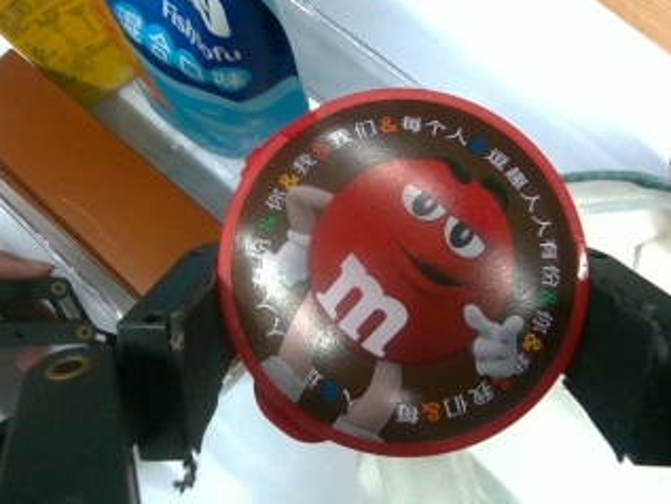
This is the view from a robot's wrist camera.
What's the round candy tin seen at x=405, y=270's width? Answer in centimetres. Close to 6.5 cm.
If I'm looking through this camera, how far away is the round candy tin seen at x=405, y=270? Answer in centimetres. Roughly 8.2 cm.
